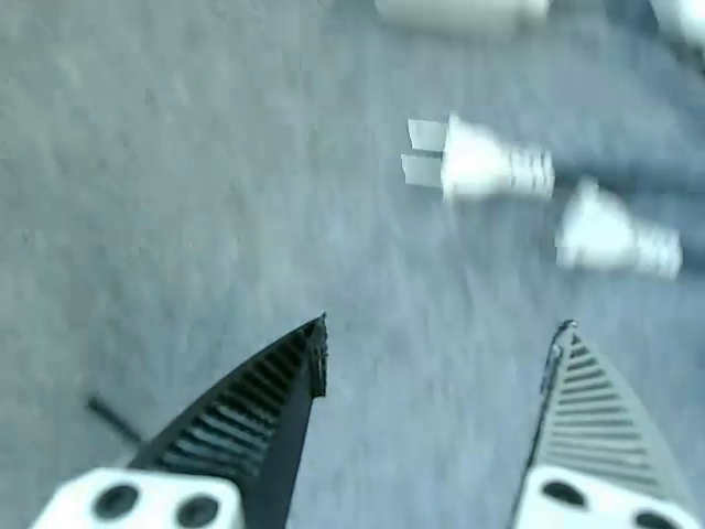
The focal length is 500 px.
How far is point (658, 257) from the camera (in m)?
0.183
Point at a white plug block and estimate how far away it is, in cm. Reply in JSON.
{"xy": [480, 168], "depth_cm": 19.2}
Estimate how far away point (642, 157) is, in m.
0.178
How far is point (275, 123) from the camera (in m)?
0.208
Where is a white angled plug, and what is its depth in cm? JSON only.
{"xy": [600, 237], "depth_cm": 18.6}
